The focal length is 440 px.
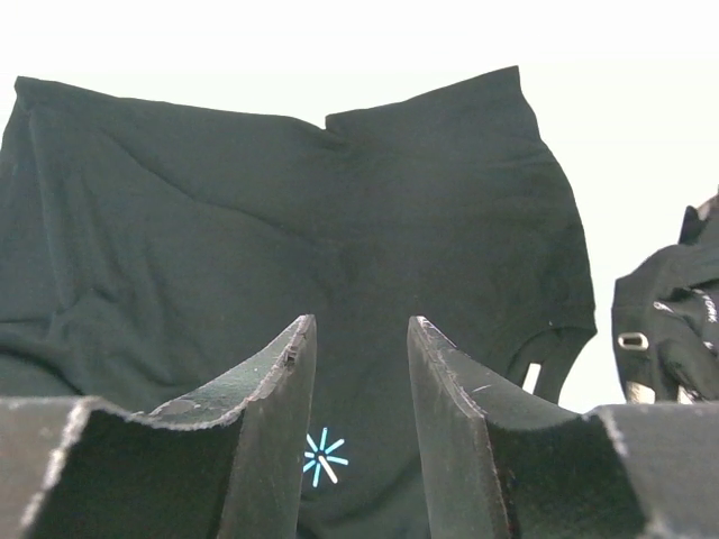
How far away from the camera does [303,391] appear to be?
0.119m

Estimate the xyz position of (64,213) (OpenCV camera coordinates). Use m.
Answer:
(-0.336, -0.066, 0.487)

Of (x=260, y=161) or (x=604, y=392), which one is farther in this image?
(x=260, y=161)

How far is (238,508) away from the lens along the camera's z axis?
0.067 meters

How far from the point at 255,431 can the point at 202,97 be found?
525 millimetres

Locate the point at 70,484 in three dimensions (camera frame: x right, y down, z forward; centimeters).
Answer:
(-2.2, 1.6, 3.2)

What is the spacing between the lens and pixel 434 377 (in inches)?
3.76

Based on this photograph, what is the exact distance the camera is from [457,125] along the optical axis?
1.517 ft

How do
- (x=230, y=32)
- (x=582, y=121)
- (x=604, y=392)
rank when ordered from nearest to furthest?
(x=604, y=392), (x=582, y=121), (x=230, y=32)

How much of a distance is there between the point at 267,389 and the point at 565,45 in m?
0.517

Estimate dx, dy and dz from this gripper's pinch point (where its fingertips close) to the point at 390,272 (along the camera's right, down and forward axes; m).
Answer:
(0.027, -0.018, 0.295)

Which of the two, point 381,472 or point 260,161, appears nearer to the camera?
point 381,472

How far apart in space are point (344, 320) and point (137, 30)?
447 millimetres

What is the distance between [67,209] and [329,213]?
0.976 feet

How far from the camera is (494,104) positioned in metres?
0.461

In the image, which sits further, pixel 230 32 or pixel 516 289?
pixel 230 32

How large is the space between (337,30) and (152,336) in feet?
1.304

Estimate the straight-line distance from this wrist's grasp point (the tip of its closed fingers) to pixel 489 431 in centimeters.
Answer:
9.9

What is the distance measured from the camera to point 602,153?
1.458 ft

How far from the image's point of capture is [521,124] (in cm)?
45.6

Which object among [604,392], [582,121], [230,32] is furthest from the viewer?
[230,32]

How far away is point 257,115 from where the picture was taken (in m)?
0.495

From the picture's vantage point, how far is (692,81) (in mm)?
446

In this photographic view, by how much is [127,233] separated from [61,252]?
0.076 meters

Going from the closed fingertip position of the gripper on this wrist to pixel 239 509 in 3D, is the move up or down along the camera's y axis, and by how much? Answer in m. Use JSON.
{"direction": "down", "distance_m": 0.020}

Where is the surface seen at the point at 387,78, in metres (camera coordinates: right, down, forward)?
(0.025, -0.220, 0.494)

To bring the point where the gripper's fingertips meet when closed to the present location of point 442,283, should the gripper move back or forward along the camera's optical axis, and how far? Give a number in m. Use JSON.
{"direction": "forward", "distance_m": 0.287}
